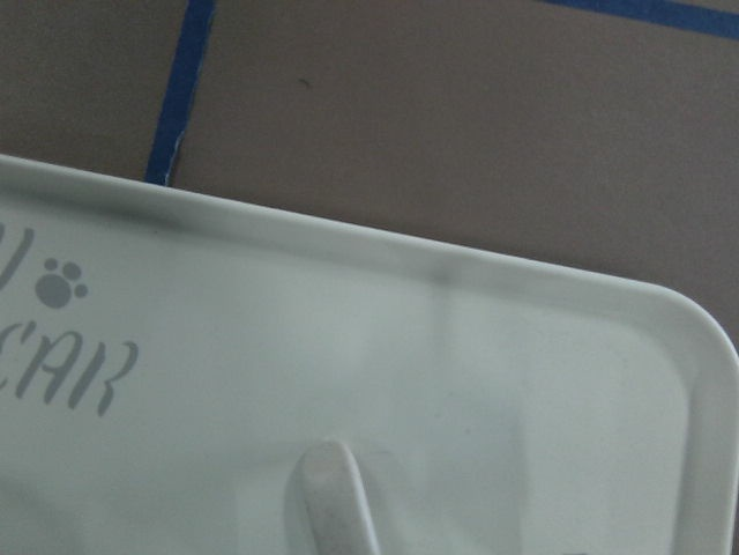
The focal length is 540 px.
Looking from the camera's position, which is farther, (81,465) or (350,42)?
(350,42)

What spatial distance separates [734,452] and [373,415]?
0.12m

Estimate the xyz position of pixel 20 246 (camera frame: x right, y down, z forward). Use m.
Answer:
(-0.112, -0.011, 0.171)

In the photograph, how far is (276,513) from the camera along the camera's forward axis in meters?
0.16

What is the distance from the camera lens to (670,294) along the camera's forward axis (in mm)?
168

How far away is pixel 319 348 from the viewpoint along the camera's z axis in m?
0.17

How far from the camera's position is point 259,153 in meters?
0.18

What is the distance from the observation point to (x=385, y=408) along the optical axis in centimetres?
16.9

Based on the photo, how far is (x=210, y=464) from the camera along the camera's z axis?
16.5 centimetres

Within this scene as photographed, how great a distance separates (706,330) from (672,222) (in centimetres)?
3.7

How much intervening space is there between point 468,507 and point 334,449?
4.5cm

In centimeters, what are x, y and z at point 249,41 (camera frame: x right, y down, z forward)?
(-4.1, -8.2, 18.4)

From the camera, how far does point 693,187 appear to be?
18.2 cm

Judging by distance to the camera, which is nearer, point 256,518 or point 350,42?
point 256,518

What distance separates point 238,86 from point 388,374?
0.357 feet

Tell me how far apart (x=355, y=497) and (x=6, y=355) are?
11.7 centimetres

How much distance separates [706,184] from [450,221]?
0.291ft

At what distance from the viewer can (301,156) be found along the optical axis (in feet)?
0.59

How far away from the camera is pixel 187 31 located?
18.4 centimetres

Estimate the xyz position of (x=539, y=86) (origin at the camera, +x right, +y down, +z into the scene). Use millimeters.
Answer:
(59, -67, 185)
